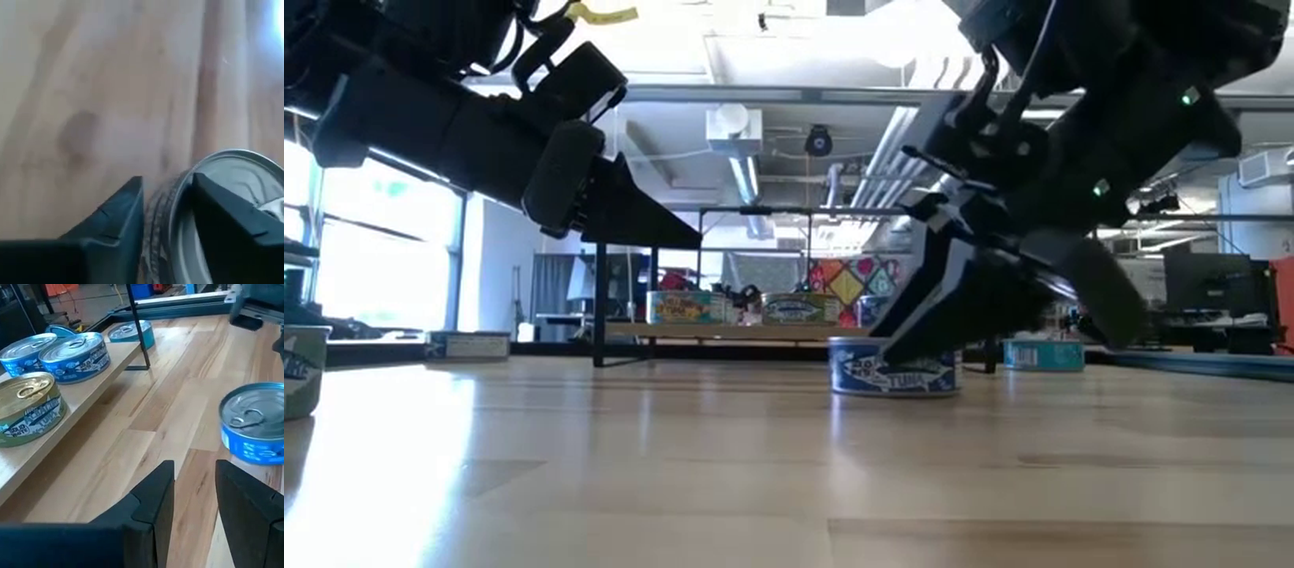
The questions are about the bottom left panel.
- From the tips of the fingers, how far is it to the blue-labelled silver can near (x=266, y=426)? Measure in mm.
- 127 millimeters.
